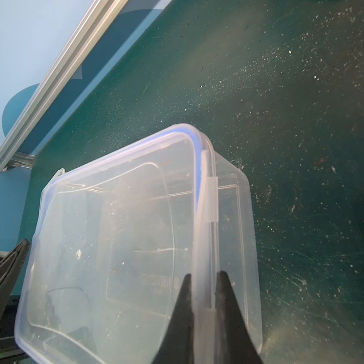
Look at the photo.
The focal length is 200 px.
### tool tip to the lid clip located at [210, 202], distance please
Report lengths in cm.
Roughly 3.7 cm.

